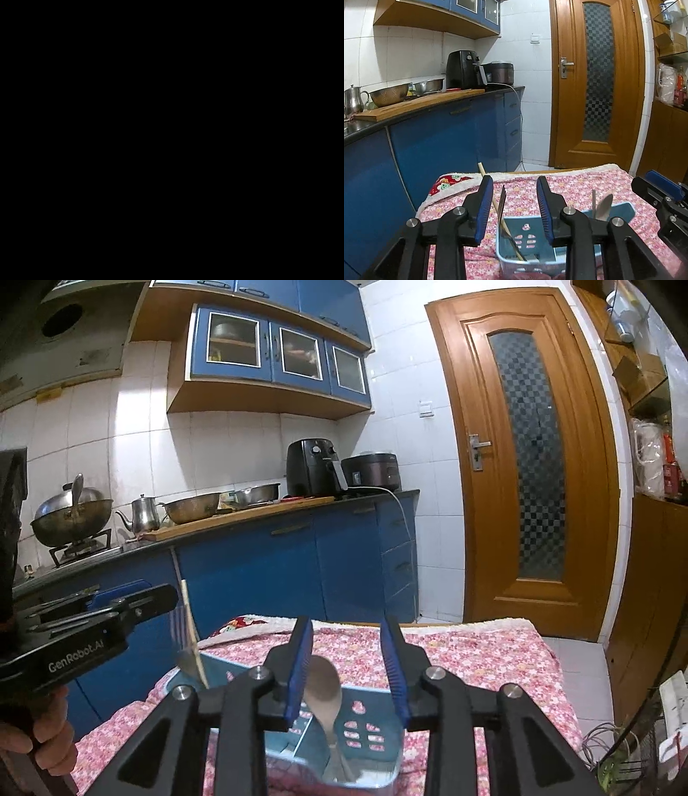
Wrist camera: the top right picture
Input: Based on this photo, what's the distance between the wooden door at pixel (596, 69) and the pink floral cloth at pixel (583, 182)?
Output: 1148 mm
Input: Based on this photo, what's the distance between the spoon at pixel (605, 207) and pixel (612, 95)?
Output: 1334 mm
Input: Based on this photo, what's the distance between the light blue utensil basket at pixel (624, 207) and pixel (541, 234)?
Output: 132 mm
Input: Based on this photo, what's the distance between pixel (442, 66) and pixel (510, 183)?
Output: 1160 mm
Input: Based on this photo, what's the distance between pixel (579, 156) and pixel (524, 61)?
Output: 1019 mm
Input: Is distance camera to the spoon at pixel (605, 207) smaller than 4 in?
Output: no
